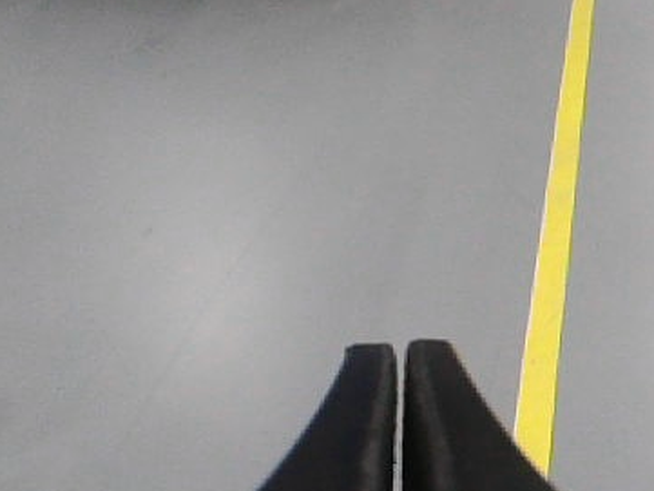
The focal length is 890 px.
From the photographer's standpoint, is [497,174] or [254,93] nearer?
[497,174]

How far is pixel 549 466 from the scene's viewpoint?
4.077 feet

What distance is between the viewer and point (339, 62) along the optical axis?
213.6cm

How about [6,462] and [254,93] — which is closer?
[6,462]

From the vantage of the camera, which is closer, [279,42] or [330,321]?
[330,321]

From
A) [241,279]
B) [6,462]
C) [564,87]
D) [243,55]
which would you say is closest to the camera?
[6,462]

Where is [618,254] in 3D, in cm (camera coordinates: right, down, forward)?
(51.0, 1.7, 154.0)

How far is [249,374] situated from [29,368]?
0.35 m

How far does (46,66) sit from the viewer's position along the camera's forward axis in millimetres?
2255

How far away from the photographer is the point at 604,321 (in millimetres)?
1427

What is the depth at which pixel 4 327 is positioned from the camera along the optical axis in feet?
5.15

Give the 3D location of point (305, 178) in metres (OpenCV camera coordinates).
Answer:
(-0.044, -0.135, 1.797)

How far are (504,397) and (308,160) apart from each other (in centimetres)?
71.4

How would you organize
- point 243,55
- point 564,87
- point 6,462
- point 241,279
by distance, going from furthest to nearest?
point 243,55
point 564,87
point 241,279
point 6,462

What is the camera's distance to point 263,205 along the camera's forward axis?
174.7 centimetres

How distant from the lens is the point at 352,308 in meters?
1.51

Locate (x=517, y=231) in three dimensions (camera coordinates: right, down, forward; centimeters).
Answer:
(34.7, -2.6, 161.6)

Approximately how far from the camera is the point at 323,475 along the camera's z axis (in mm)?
88

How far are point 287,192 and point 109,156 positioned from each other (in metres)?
0.42

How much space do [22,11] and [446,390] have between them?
2.63 meters

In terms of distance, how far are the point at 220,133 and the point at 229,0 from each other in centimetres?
65.5

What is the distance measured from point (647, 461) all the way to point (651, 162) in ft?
2.31

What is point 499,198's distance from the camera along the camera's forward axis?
5.551 ft
